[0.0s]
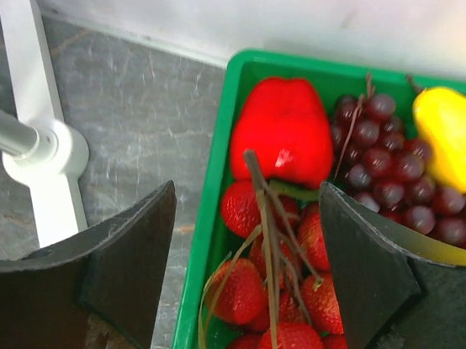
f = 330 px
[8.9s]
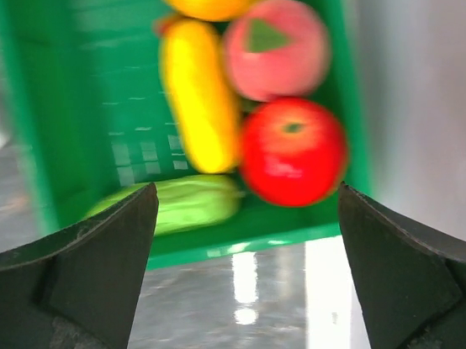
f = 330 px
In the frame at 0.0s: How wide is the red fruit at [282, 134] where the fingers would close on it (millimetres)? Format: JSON {"value_mm": 68}
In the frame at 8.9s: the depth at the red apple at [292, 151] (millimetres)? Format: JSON {"value_mm": 216}
